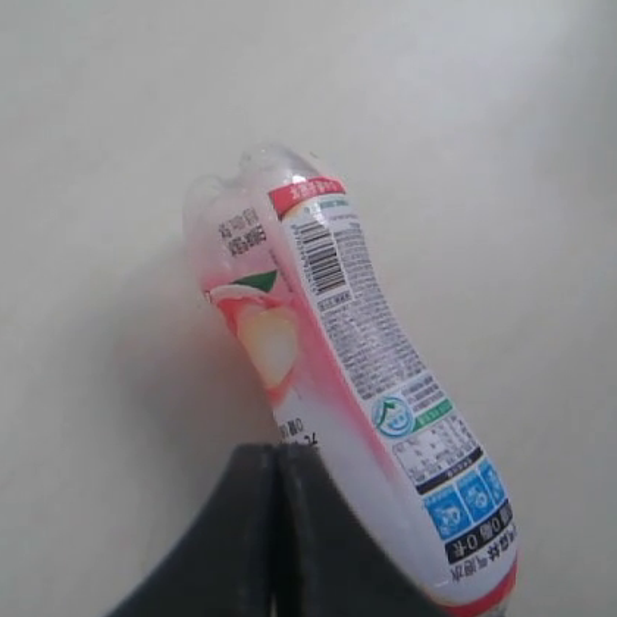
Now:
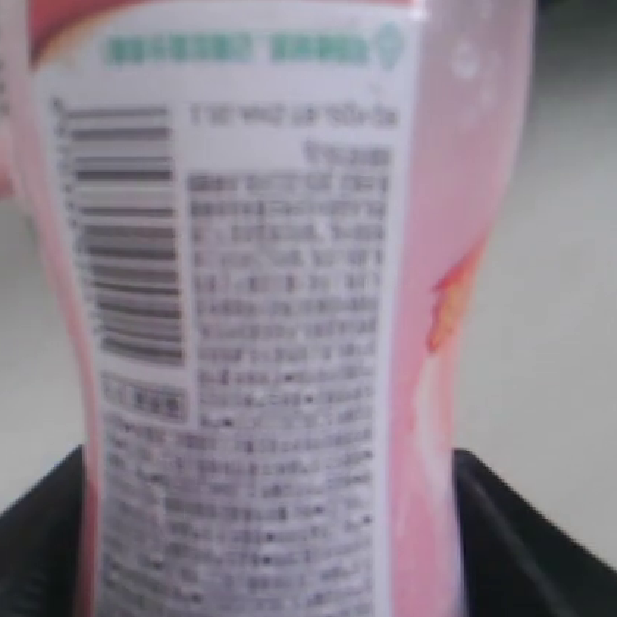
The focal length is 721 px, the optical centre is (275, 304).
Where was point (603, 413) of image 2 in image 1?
[601, 274]
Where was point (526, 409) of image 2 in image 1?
[547, 281]
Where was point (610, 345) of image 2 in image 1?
[591, 223]
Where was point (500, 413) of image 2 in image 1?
[529, 288]
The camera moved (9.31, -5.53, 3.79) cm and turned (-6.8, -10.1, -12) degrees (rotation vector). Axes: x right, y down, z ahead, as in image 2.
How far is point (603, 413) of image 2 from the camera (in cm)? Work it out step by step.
Match in image 1: (601, 274)
Lens distortion: small
With the camera's turn undone = (601, 274) rotated by (6.8, 10.1, 12) degrees = (780, 271)
Disparity in x = 780 − 603 = 177 px
Pixels from centre = 780 − 275 = 505 px
Depth = (focal length × move right − pixels from centre × move ahead) / disparity = (721 × 9.31 − 505 × 3.79) / 177 = (6712.51 − 1913.95) / 177 = 4798.56 / 177 = 27.1 cm
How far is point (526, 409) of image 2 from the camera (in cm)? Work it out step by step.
Match in image 1: (547, 281)
Lens distortion: small
With the camera's turn undone = (547, 281) rotated by (6.8, 10.1, 12) degrees = (714, 266)
Disparity in x = 714 − 526 = 188 px
Pixels from centre = 714 − 275 = 439 px
Depth = (focal length × move right − pixels from centre × move ahead) / disparity = (721 × 9.31 − 439 × 3.79) / 188 = (6712.51 − 1663.81) / 188 = 5048.7 / 188 = 26.9 cm
